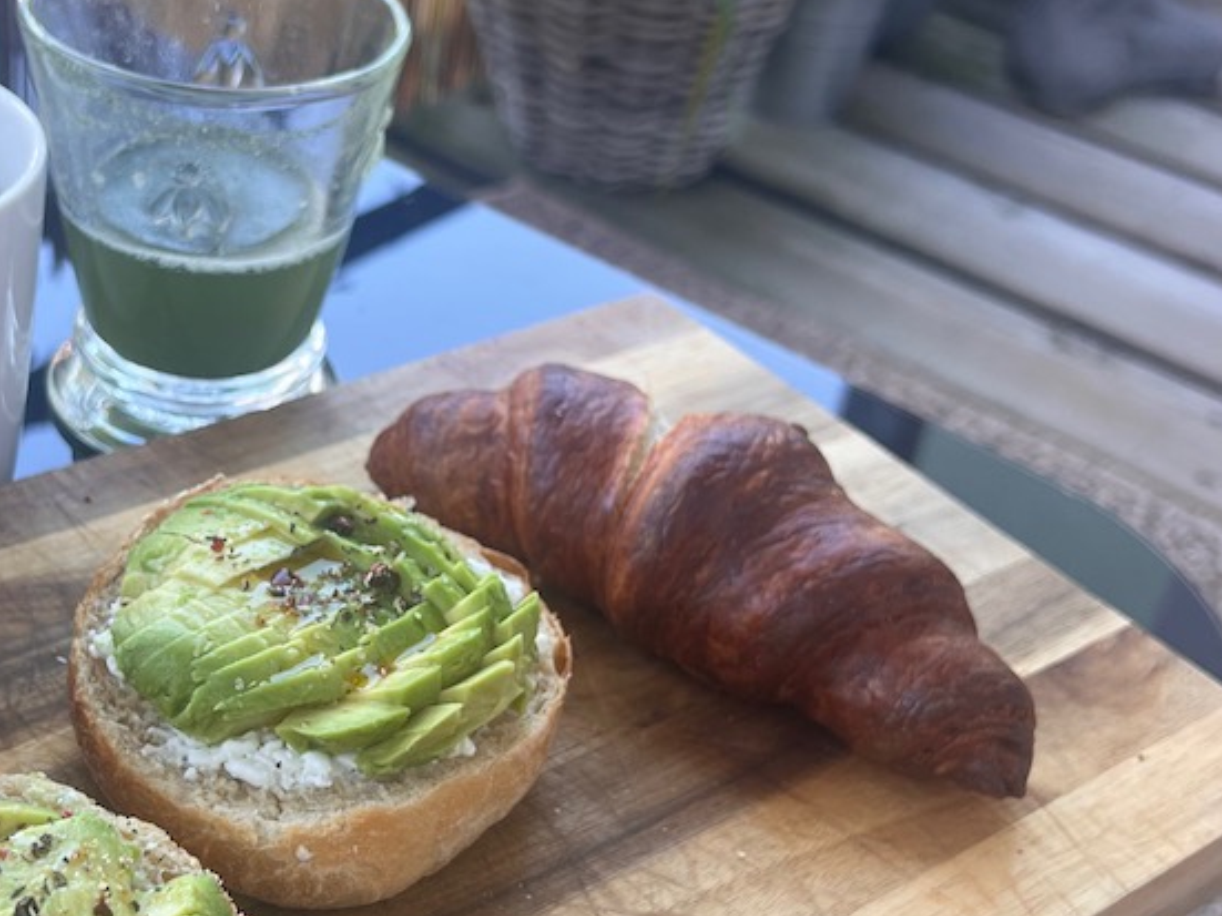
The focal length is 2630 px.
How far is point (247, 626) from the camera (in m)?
0.470
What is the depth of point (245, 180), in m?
0.555
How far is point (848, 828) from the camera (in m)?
0.504
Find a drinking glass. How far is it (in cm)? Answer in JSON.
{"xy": [202, 169], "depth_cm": 55.4}
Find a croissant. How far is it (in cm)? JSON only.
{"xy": [721, 560], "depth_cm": 51.9}
